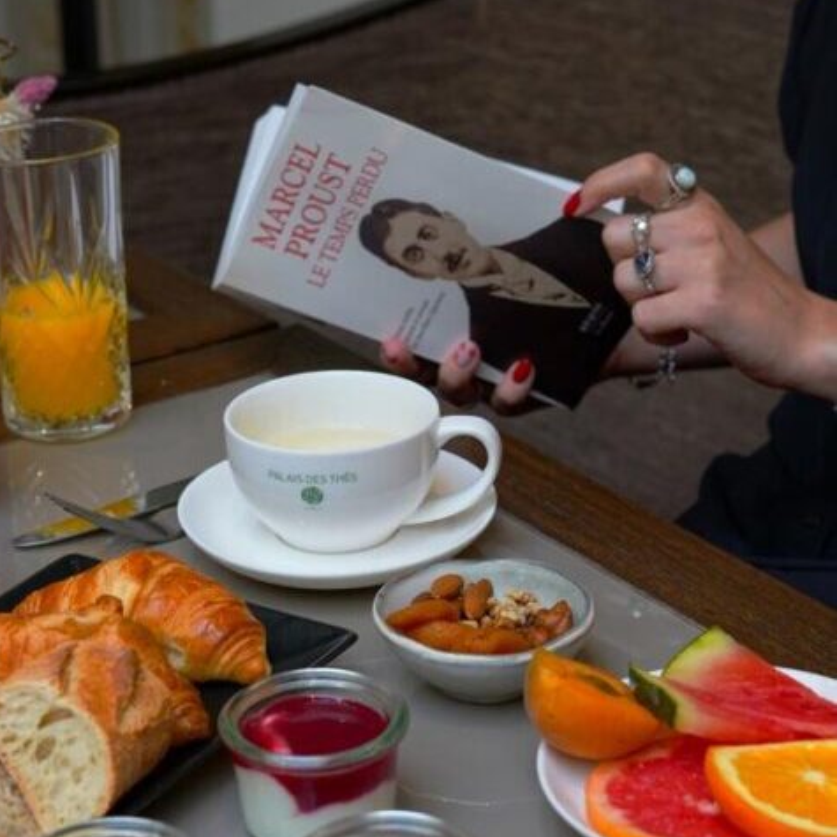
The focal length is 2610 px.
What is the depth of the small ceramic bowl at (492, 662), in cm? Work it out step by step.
Opposite edges: (372, 616), (593, 616)
Actual span ≈ 10.1 cm
Apparent span = 593 - 372 = 221 px
Distance from the camera = focal length · actual span / apparent span = 2610 · 10.1 / 221 = 119.3 cm
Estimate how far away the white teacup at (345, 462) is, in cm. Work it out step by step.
Opposite edges: (226, 460), (501, 460)
Actual span ≈ 13.9 cm
Apparent span = 501 - 226 = 275 px
Distance from the camera = focal length · actual span / apparent span = 2610 · 13.9 / 275 = 131.9 cm
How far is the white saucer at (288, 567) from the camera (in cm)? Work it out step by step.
Opposite edges: (179, 525), (496, 511)
Actual span ≈ 16.1 cm
Apparent span = √((496 - 179)² + (525 - 511)²) = 317 px
Distance from the camera = focal length · actual span / apparent span = 2610 · 16.1 / 317 = 132.6 cm
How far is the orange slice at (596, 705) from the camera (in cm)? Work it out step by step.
Opposite edges: (527, 666), (666, 736)
Actual span ≈ 6.6 cm
Apparent span = √((666 - 527)² + (736 - 666)²) = 156 px
Distance from the camera = focal length · actual span / apparent span = 2610 · 6.6 / 156 = 110.4 cm
